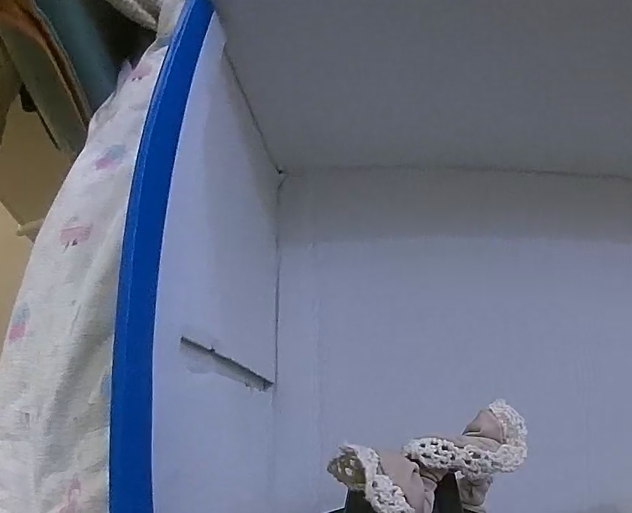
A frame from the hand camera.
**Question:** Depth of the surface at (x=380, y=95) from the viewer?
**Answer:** 18.0 cm

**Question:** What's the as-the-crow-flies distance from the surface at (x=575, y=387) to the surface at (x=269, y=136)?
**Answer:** 17.7 cm

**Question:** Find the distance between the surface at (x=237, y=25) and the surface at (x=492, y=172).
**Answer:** 14.2 cm

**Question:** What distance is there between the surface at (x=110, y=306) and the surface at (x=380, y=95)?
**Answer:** 18.5 cm

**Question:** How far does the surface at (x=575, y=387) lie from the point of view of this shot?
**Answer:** 17.3 cm

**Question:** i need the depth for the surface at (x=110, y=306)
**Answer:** 25.2 cm

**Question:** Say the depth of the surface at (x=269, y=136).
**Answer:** 20.8 cm

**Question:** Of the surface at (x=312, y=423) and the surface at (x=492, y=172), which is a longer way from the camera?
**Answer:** The surface at (x=492, y=172)

